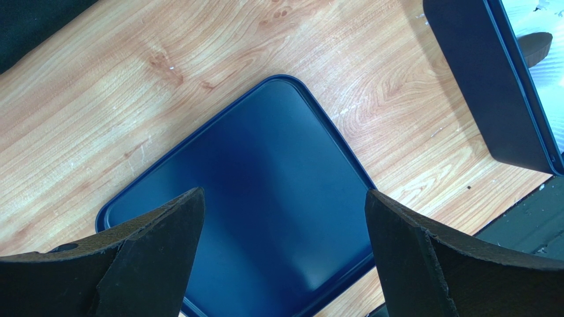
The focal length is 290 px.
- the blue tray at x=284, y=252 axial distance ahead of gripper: 1.6 cm
